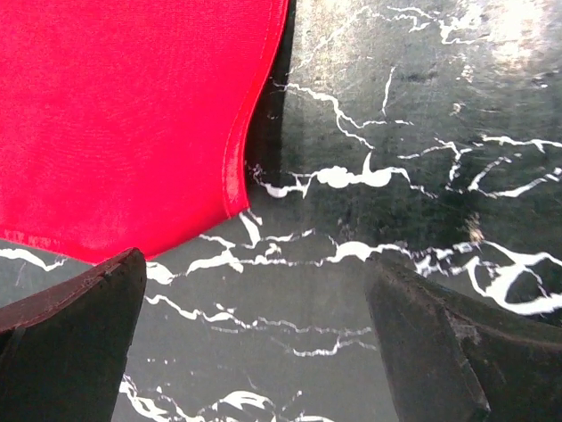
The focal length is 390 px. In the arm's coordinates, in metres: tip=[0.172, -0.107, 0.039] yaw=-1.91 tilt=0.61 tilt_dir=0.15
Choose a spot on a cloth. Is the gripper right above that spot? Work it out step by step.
Cloth: pixel (73, 98)
Spot straight below the gripper: (273, 230)
Error right in the image ~ -0.102 m
Error up in the image ~ 0.055 m
Image right, in the arm's axes = (cos(yaw), sin(yaw)) = (cos(-1.91), sin(-1.91)) = (-0.333, -0.943)
Image up, in the arm's axes = (-sin(yaw), cos(yaw)) = (0.943, -0.333)
Move = error right * image right + error up * image up = -0.102 * (-0.333, -0.943) + 0.055 * (0.943, -0.333) = (0.086, 0.078) m
New position = tip + move = (0.172, -0.107) + (0.086, 0.078) = (0.258, -0.029) m
Distance to move = sqrt(0.086**2 + 0.078**2) = 0.116 m
Lined up (within 0.02 m)? 0.116 >= 0.02, so no
